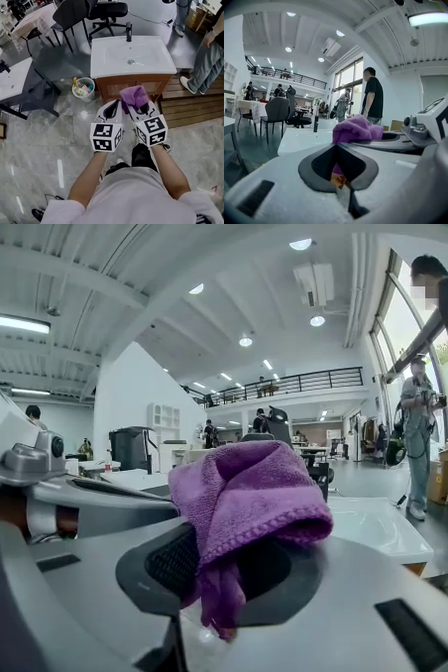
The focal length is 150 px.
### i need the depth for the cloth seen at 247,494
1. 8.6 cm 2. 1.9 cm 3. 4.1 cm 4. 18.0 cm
1

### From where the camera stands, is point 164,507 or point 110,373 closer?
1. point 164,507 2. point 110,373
1

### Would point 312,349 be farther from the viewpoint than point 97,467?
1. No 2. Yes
2

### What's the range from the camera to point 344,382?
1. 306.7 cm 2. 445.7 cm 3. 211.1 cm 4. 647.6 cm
2

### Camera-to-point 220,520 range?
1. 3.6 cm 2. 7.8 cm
2

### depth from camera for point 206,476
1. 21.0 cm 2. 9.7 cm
2

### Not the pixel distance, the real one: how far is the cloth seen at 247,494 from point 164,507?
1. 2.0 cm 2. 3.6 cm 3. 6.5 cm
3

